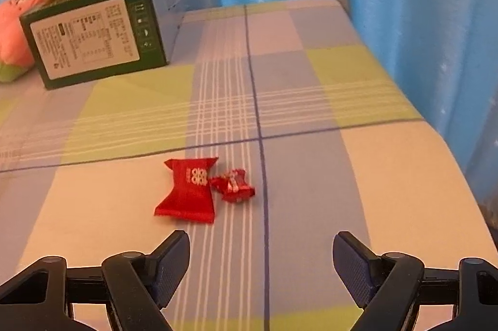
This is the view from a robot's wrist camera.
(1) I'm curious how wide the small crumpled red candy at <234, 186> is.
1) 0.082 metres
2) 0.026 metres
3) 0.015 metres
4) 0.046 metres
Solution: 2
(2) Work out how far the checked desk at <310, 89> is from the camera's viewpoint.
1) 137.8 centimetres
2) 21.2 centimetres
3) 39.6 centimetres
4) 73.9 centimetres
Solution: 3
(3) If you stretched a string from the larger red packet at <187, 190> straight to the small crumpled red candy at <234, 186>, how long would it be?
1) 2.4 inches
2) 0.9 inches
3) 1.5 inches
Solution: 3
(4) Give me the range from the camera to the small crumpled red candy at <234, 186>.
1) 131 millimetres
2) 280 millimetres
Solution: 2
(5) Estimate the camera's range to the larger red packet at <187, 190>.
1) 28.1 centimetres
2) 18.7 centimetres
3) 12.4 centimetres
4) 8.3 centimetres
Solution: 1
